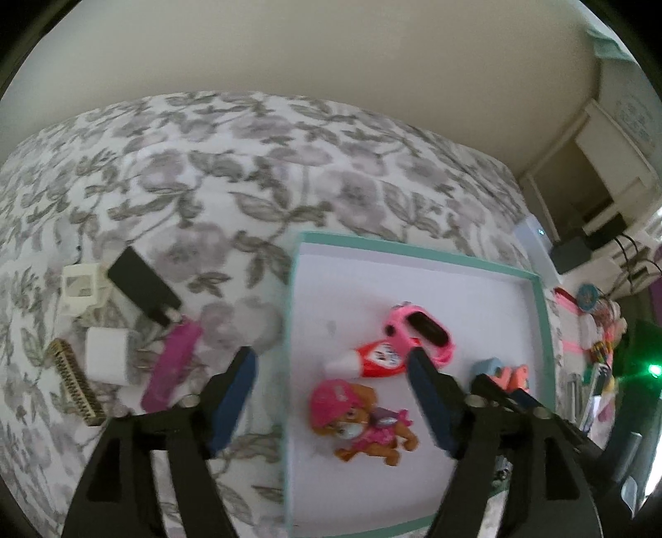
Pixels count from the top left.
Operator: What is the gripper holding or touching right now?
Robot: It doesn't appear to be holding anything
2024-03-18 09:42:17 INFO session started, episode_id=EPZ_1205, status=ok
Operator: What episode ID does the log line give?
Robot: EPZ_1205
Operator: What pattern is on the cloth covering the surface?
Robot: It has a print of greyish flowers and leafy stems on a pale background.
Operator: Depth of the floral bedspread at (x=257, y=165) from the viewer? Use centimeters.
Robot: 22.3 cm
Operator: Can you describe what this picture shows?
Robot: A two-fingered gripper is above a flowery cloth with a white, teal-edged tray holding a toy dog in pink and other small items, while more small objects lie to the left of the tray.
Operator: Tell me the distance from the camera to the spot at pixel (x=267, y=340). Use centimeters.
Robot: 17.9 cm
